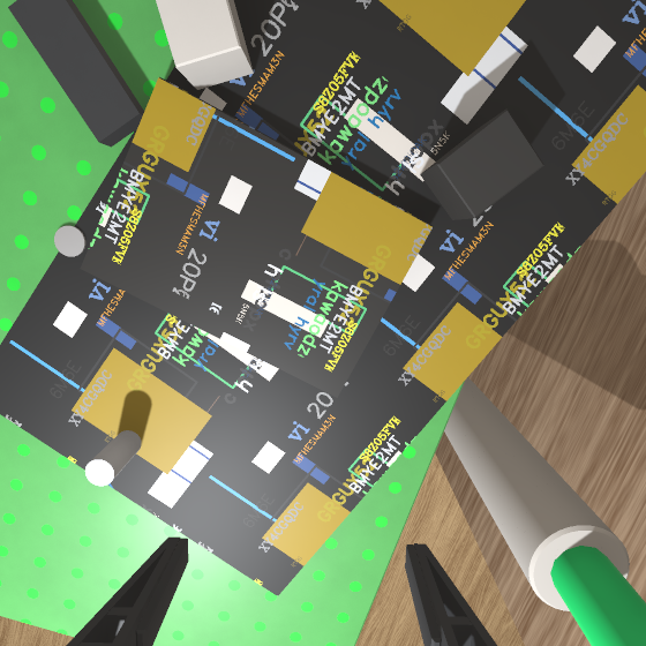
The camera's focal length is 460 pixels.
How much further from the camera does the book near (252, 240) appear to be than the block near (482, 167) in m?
around 0.054 meters
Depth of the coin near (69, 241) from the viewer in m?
around 0.377 meters
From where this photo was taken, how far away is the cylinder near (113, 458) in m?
around 0.369 meters
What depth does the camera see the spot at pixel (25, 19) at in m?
around 0.328 meters
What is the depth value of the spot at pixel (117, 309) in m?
around 0.390 meters
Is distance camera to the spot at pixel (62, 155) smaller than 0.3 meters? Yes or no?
no
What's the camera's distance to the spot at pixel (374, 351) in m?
around 0.394 meters
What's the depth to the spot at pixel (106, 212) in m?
around 0.356 meters
